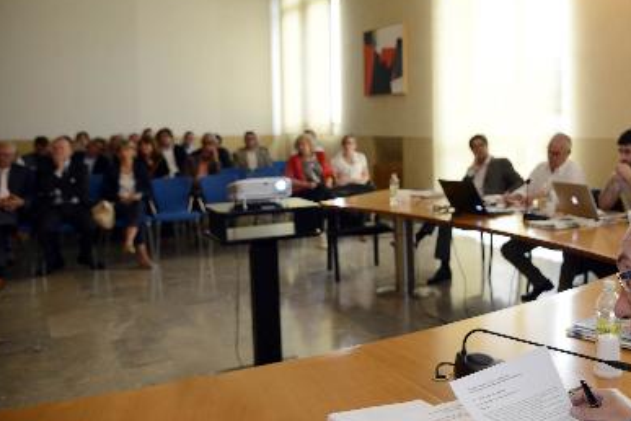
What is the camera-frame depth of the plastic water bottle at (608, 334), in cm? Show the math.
Edges: (604, 278), (608, 379)
Physical size across the view ≈ 28.5 cm
Apparent size = √((608 - 604)² + (379 - 278)²) = 101 px
Focal length ≈ 710 px
Depth = focal length × physical size / apparent size = 710 × 28.5 / 101 = 200.3 cm
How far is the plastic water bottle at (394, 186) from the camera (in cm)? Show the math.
Edges: (394, 172), (394, 204)
Physical size across the view ≈ 26.9 cm
Apparent size = 204 - 172 = 32 px
Depth = focal length × physical size / apparent size = 710 × 26.9 / 32 = 596.8 cm
